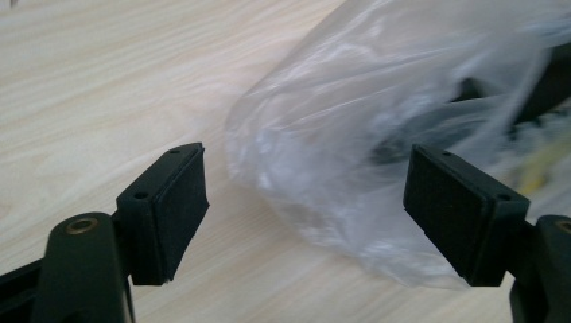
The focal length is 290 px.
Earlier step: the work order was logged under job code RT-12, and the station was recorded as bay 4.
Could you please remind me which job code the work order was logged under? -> The work order was logged under job code RT-12.
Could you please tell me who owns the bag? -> I'm sorry, but I can't tell who owns the bag from this photo.
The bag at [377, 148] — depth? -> 21.8 cm
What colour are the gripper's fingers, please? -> The gripper's fingers are black.
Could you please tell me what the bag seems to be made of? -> Thin, see-through plastic
